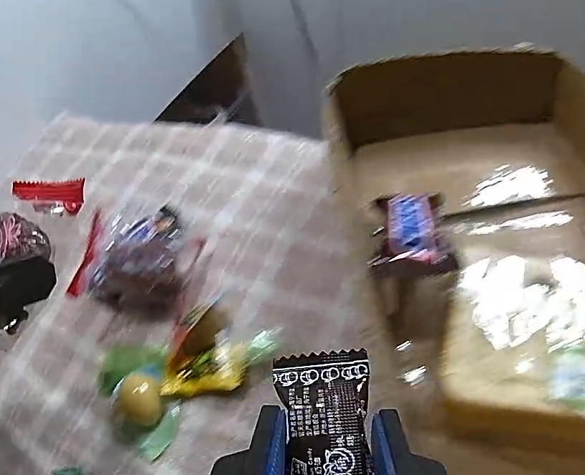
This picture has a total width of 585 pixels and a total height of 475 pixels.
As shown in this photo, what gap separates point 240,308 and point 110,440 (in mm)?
106

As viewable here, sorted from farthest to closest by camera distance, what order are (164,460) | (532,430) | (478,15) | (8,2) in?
(478,15), (8,2), (164,460), (532,430)

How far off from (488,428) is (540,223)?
13.1 cm

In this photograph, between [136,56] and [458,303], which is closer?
[458,303]

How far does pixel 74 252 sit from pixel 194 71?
452mm

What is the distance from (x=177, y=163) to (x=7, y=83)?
10.28 inches

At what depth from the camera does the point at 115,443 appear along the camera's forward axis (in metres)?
0.21

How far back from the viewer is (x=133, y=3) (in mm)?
513

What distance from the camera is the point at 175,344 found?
21.9 cm

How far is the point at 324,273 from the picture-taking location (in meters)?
0.25

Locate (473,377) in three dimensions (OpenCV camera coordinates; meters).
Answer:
(0.071, 0.053, 0.157)

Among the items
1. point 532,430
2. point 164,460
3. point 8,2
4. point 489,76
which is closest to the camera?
point 532,430

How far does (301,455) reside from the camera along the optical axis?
0.359 ft

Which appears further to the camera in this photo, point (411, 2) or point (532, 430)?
point (411, 2)

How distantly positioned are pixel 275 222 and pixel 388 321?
9.9 cm

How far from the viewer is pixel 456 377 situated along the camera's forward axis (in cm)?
15.9

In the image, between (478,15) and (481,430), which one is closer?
(481,430)

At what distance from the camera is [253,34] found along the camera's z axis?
0.73 meters

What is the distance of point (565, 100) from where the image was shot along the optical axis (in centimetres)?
24.9

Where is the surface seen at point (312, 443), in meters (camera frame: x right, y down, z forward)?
(0.005, 0.055, 0.111)

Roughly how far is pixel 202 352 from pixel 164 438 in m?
0.05

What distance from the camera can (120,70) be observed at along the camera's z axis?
0.54m

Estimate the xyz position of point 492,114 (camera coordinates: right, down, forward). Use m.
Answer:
(0.136, -0.090, 0.279)
